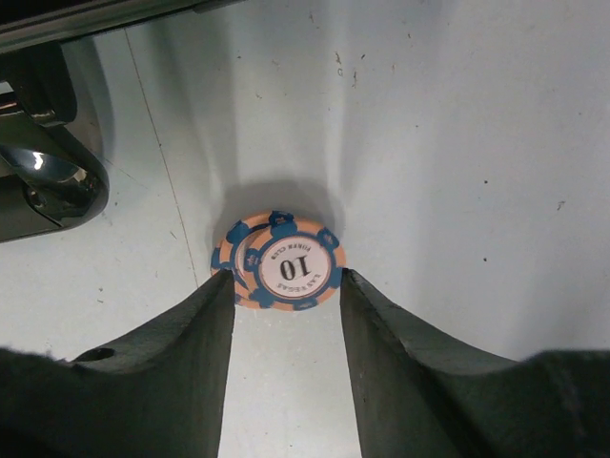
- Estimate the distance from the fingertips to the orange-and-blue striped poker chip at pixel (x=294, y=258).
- 1.1 centimeters.
